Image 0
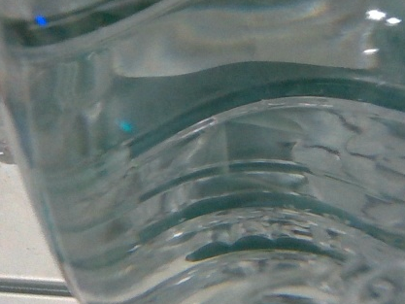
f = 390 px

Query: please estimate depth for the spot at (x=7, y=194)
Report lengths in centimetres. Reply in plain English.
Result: 27.1 cm from the camera.
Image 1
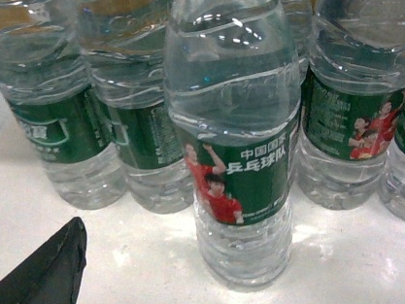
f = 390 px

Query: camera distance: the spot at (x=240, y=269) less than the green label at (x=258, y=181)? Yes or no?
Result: no
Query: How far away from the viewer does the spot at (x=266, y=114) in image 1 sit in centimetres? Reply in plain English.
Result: Around 15.0 cm.
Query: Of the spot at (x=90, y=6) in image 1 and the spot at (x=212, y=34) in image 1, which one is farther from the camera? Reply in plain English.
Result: Farther: the spot at (x=90, y=6) in image 1
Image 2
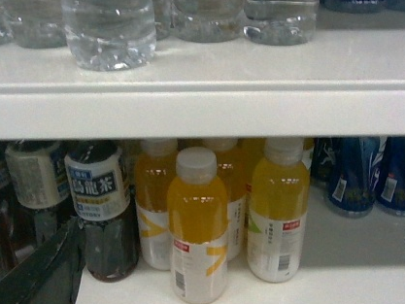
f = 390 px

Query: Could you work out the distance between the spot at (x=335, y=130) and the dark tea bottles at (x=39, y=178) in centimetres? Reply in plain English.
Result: About 32.2 cm.
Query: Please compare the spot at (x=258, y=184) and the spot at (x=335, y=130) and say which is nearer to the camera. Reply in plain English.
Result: The spot at (x=335, y=130), it seems.
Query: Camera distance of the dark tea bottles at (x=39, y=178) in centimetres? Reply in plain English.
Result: Around 42.6 cm.
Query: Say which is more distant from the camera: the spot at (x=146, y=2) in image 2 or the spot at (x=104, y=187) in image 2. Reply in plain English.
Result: The farther one is the spot at (x=104, y=187) in image 2.
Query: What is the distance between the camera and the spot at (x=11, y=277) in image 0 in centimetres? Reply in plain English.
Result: It's roughly 23.2 cm from the lens.
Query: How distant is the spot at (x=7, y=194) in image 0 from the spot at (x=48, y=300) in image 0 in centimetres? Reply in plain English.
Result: ~8.6 cm
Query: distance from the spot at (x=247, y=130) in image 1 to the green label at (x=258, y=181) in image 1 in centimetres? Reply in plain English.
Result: I get 2.8 cm.
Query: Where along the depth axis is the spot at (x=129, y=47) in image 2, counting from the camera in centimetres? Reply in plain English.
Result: Roughly 26.1 cm from the viewpoint.
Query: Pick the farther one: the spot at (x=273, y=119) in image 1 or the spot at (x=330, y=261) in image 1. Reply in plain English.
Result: The spot at (x=330, y=261) in image 1 is more distant.
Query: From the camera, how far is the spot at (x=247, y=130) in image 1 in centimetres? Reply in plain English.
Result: The spot at (x=247, y=130) in image 1 sits about 15.1 cm away.
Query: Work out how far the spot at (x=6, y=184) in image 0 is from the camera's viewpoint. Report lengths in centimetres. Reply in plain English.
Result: 27.6 cm.
